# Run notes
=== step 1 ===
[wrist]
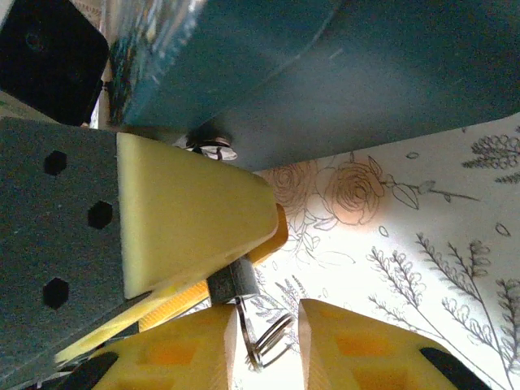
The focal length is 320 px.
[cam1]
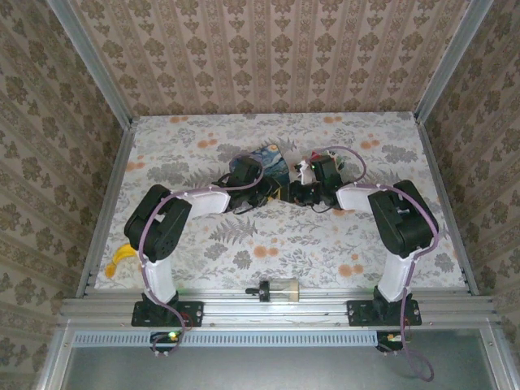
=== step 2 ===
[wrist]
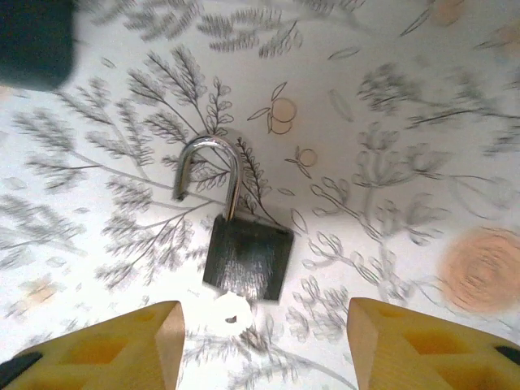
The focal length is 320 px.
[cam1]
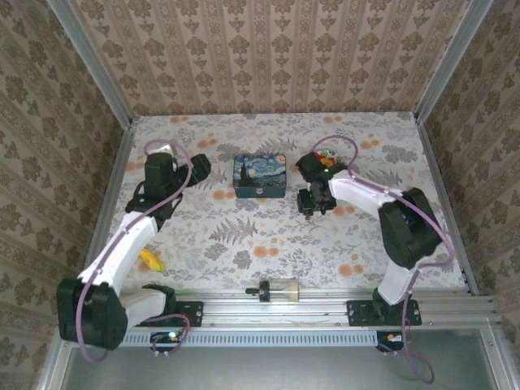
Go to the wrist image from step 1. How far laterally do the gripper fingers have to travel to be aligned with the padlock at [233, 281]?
left 0.9 centimetres
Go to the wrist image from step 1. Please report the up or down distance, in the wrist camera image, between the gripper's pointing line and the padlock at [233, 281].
up 1.4 centimetres
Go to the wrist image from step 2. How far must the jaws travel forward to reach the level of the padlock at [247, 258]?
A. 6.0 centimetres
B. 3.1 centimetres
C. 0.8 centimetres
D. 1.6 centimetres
B. 3.1 centimetres
